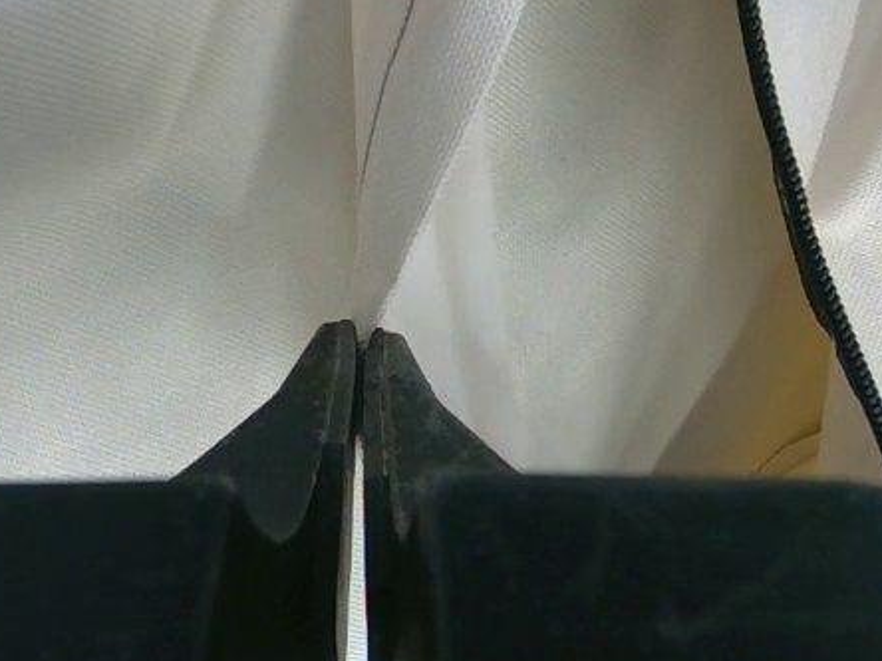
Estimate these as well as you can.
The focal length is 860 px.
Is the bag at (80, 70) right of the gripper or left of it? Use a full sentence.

The lateral correction needed for the bag at (80, 70) is to the left.

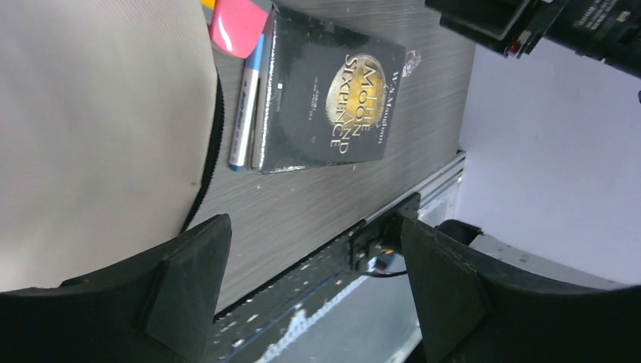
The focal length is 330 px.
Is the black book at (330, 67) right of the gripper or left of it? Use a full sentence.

The lateral correction needed for the black book at (330, 67) is to the right.

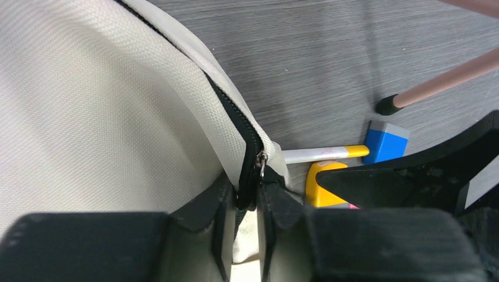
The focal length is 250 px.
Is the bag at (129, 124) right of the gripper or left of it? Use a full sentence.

The lateral correction needed for the bag at (129, 124) is to the left.

